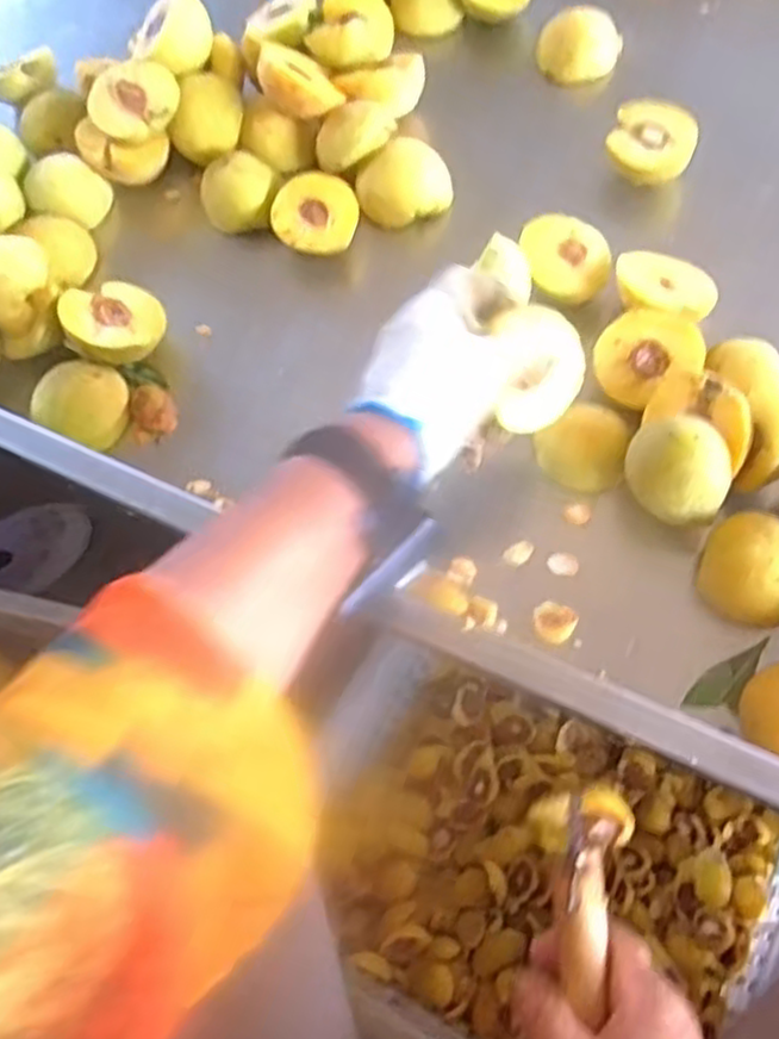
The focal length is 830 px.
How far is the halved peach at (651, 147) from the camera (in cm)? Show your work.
Opposite edges: (604, 142), (698, 142)
True size ~ 6.9 cm
Size in pixels = 698 - 604 = 94 px
Distance = focal length * true size / size in pixels = 830 * 6.9 / 94 = 60.9 cm
